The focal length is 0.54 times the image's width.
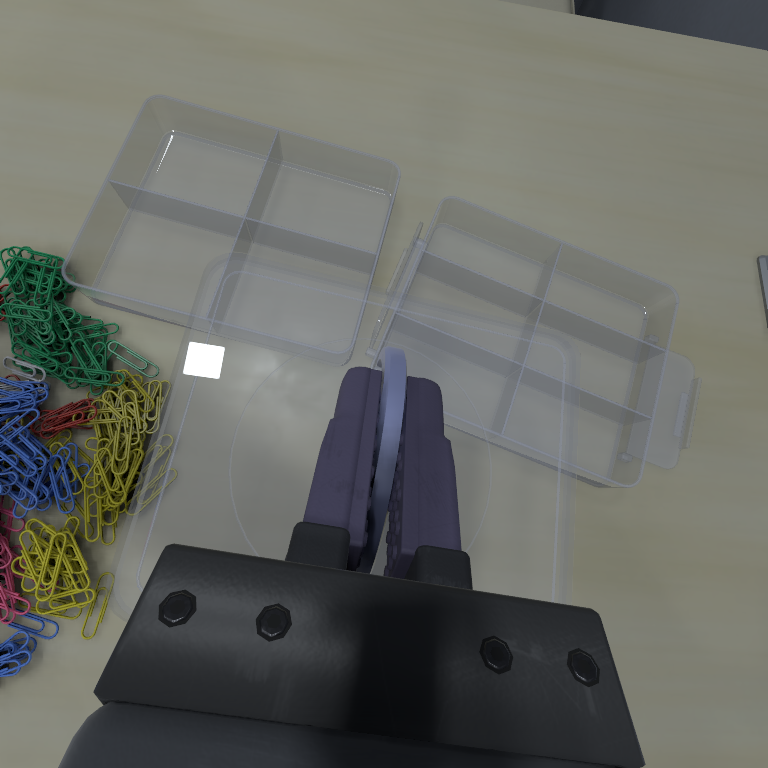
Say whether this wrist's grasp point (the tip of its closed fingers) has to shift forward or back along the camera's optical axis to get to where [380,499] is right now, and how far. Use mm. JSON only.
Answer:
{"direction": "back", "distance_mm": 24}

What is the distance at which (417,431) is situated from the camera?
0.108m

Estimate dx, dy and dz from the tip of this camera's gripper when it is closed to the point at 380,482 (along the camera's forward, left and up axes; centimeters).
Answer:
(-2.4, 0.3, -2.1)

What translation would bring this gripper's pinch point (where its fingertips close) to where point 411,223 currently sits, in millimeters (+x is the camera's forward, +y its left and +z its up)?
(143, -16, 103)

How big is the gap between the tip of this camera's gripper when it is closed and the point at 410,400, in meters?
0.015

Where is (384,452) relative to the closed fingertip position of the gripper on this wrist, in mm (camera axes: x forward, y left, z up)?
(-23, 2, -14)

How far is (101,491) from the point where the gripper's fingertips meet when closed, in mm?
172

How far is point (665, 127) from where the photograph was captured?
31.7cm

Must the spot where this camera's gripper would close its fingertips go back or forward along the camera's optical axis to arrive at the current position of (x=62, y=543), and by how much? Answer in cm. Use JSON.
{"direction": "forward", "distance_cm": 7.2}

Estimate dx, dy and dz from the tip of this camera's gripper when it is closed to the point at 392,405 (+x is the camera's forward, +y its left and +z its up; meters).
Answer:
(-0.018, -0.001, -0.003)

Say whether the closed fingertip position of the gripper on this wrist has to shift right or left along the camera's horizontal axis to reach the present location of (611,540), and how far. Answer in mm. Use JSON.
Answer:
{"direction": "right", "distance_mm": 122}

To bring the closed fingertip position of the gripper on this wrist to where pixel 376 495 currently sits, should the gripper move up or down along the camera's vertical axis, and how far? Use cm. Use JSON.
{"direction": "down", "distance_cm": 2.4}

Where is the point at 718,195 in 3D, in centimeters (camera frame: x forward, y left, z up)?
(30.7, -23.5, 13.3)

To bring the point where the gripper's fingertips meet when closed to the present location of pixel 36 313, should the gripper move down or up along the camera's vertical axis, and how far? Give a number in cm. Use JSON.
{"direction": "up", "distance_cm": 3.9}

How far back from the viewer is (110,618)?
202mm

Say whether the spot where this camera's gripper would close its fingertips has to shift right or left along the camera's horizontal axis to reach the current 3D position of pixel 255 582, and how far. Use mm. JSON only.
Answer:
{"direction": "left", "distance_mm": 20}

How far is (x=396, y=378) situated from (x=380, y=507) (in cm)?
3.4

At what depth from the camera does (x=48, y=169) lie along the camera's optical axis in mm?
255
